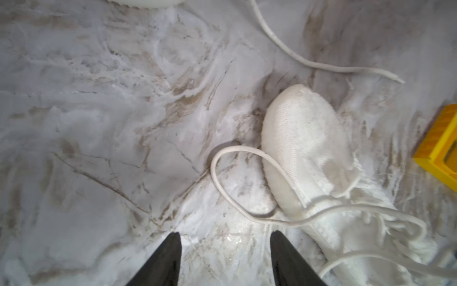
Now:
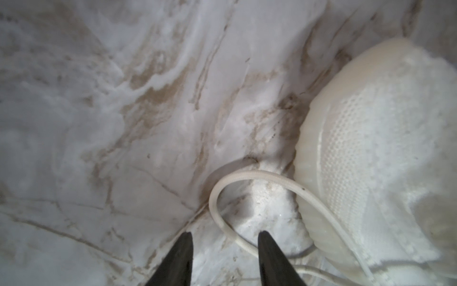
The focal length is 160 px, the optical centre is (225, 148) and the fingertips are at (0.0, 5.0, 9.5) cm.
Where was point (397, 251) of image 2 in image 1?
[318, 191]
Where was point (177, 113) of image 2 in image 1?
[196, 111]
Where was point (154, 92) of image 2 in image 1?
[185, 98]
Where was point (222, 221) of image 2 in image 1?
[218, 182]
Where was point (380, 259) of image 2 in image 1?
[310, 198]
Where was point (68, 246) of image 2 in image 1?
[106, 195]
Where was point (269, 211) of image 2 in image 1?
[247, 178]
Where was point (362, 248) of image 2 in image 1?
[299, 190]
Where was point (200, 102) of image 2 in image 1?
[209, 106]
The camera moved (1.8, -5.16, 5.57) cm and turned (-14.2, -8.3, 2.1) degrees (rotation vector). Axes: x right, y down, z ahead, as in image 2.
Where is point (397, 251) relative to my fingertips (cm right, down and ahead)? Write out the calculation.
Match in image 1: (318, 191)
Lens distortion: small
Without the rotation = (318, 191) rotated by (14.2, 8.3, -2.1) degrees = (349, 148)
Parallax in y = 148 - 251 = -103 px
Pixels from centre = 148 - 148 = 0 px
Depth = (focal length · move down - pixels from centre · move ahead) / parallax = (160 · (-5.16) - 0 · 5.57) / (-103) = (-825.6 - 0) / (-103) = -825.6 / (-103) = 8.0 cm
Right of the camera ≈ 8.7 cm
Down from the camera ≈ 4.8 cm
From the fingertips = (right, down, depth) - fingertips = (8.7, 4.8, 8.0) - (0.0, 5.0, 9.5) = (8.7, -0.2, -1.5) cm
Between the fingers? no
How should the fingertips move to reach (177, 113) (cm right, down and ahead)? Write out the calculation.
Match in image 1: (196, 111)
Lens distortion: small
Without the rotation = (196, 111) rotated by (14.2, 8.3, -2.1) degrees = (216, 68)
Parallax in y = 68 - 113 = -45 px
Pixels from centre = 68 - 148 = -80 px
Depth = (focal length · move down - pixels from centre · move ahead) / parallax = (160 · (-5.16) - (-80) · 5.57) / (-45) = (-825.6 - (-445.6)) / (-45) = -380 / (-45) = 8.4 cm
Right of the camera = (x - centre x) · depth / focal length = (177 - 225) · 8.4 / 160 = -2.5 cm
Down from the camera = (y - centre y) · depth / focal length = (113 - 148) · 8.4 / 160 = -1.8 cm
From the fingertips = (right, down, depth) - fingertips = (-2.5, -1.8, 8.4) - (0.0, 5.0, 9.5) = (-2.5, -6.8, -1.1) cm
Between the fingers? no
